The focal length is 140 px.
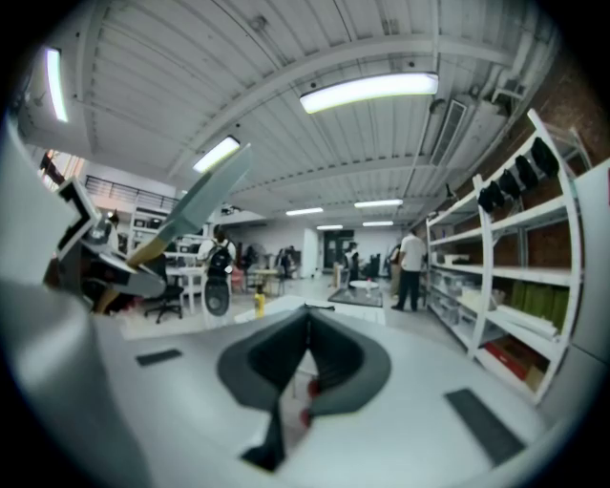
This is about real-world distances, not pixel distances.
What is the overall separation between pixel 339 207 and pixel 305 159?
250.2cm

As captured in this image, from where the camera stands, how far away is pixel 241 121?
1.573 metres

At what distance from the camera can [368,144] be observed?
1954 millimetres

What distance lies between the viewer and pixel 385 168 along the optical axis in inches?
86.14

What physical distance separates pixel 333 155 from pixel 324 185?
1.271 m

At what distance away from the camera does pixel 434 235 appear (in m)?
2.649

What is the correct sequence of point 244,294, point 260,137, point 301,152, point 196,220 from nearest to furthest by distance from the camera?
point 196,220 < point 260,137 < point 301,152 < point 244,294

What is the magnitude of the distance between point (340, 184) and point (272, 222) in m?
3.149

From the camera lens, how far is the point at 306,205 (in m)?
5.135

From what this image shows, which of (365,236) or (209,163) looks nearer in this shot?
(209,163)

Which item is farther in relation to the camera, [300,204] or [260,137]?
[300,204]

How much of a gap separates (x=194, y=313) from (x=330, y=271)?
183.51 inches

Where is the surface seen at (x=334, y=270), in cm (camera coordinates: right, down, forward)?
(102.2, 92.8, 486.1)

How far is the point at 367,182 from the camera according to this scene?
10.584 feet

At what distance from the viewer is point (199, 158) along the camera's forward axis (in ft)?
7.468

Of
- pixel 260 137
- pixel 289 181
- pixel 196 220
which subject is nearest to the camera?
pixel 196 220

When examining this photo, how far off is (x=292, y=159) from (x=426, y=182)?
10.719 ft

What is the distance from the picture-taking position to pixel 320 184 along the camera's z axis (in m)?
3.543

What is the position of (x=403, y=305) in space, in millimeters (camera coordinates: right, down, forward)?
(2127, 1343, 2628)

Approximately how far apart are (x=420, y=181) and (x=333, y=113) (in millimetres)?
2799

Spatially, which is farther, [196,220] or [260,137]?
[260,137]

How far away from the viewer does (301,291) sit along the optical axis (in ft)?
14.155

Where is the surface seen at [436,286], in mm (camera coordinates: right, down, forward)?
(2465, 807, 2070)
